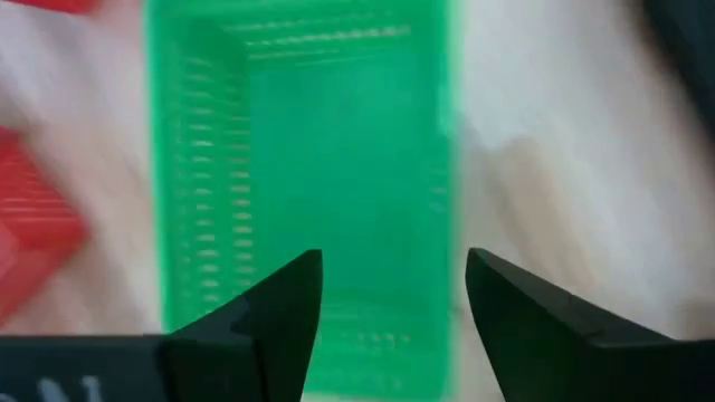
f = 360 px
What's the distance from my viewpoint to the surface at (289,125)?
20.9 cm
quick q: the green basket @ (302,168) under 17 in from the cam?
yes
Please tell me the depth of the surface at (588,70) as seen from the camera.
19.2 cm
